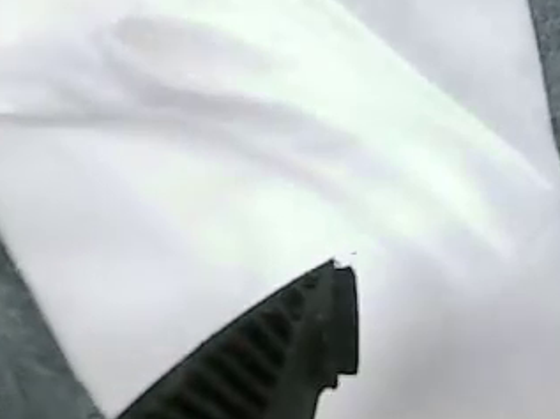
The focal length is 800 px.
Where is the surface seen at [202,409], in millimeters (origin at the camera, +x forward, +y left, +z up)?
(101, 9, -25)

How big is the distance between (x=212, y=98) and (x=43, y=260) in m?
0.054

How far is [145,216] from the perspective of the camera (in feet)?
0.607

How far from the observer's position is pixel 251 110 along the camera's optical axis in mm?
176

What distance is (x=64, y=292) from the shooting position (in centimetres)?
19.2

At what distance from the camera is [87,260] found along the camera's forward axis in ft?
0.619

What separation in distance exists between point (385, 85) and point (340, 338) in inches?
2.74

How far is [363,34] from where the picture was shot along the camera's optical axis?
0.171 metres

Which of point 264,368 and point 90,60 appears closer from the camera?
point 264,368

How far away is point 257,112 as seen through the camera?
17.6 cm

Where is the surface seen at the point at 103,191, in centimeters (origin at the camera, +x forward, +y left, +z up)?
(18.2, 3.8, 0.4)

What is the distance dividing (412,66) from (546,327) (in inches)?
3.17

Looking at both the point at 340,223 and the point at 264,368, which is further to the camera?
the point at 340,223

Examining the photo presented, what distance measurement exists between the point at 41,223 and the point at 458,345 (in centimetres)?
10.5

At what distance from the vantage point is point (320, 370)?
125 mm

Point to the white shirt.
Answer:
(264, 106)

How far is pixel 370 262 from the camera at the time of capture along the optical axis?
191 mm
